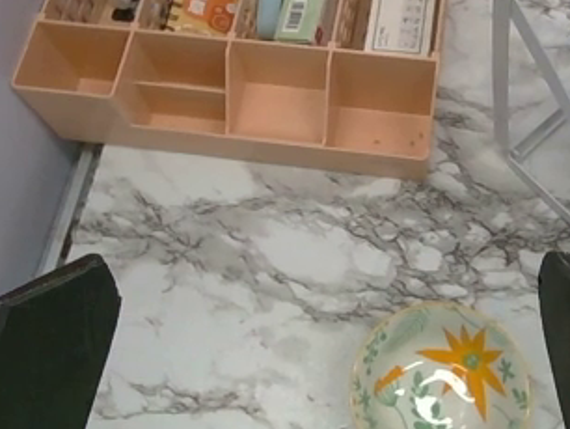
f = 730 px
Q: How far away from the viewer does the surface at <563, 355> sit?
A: That's 5.2 in.
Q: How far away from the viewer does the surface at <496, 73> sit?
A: That's 19.8 in.
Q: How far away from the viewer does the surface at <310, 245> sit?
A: That's 23.4 in.
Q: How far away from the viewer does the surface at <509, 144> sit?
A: That's 23.6 in.
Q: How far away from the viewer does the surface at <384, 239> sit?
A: That's 23.1 in.
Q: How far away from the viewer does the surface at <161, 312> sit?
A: That's 23.3 in.
